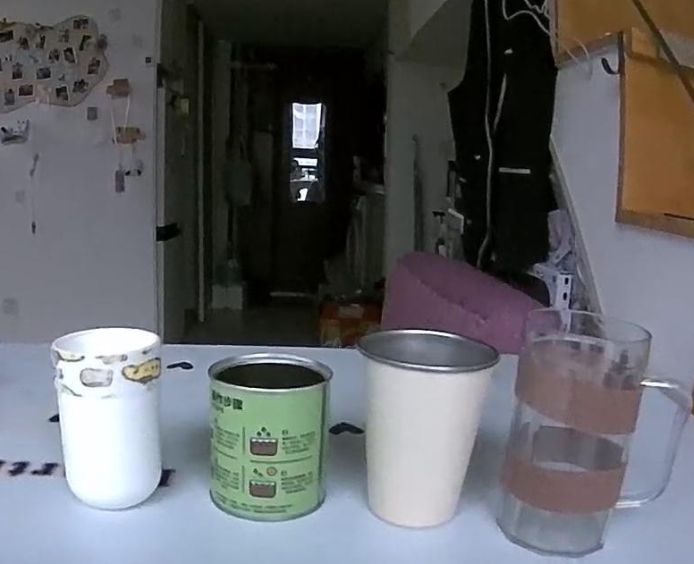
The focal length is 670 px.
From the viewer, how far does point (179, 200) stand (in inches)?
123.30

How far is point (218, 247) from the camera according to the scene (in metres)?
4.233

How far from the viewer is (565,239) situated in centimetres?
100.1

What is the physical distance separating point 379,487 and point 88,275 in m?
2.666

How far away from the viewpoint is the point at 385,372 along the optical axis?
337mm

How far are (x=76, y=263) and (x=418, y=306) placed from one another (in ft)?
6.527

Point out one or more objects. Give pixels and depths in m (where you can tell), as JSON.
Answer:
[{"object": "glass mug", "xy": [575, 431]}, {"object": "green tin", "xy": [268, 449], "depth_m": 0.343}, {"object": "cream metal cup", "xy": [425, 426], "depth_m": 0.336}]

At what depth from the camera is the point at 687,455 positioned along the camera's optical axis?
0.477 meters

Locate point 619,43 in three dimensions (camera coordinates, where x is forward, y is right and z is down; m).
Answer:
(0.747, 0.342, -0.308)

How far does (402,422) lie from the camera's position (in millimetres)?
339

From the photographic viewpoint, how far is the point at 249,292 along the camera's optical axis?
14.582ft

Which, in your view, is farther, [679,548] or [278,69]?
[278,69]

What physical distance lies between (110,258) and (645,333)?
269.4 centimetres

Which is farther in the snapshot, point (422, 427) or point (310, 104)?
point (310, 104)

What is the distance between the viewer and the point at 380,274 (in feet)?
10.919

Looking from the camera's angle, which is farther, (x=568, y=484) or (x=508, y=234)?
(x=508, y=234)

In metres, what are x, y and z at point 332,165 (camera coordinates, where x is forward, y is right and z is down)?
(4.478, -0.087, -0.790)

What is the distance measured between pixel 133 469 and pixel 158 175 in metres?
2.568
